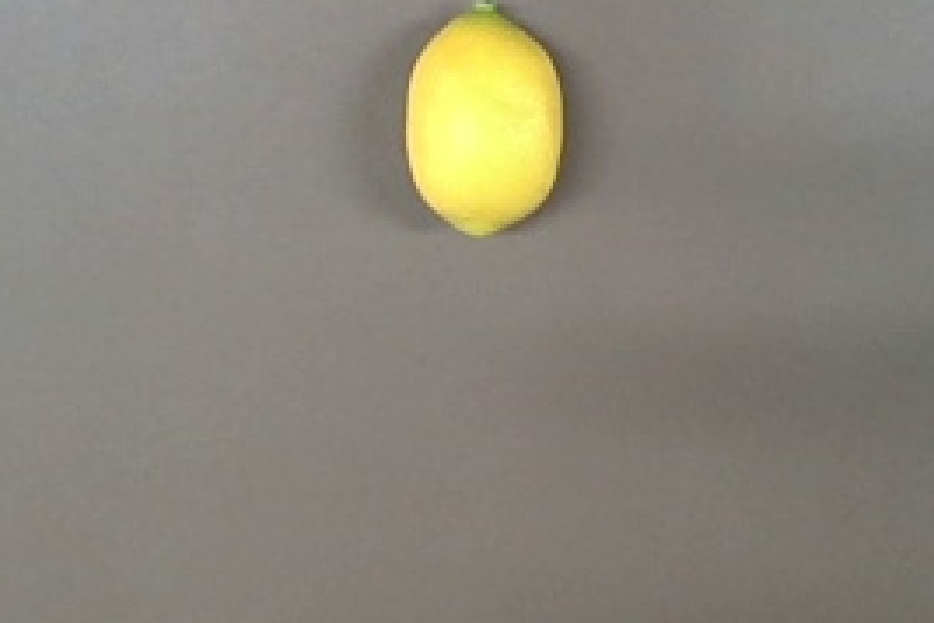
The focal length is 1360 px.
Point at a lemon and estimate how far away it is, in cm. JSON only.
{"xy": [484, 131], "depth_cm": 52.0}
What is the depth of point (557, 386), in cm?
59.1
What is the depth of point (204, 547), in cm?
59.8
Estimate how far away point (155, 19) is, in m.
0.572
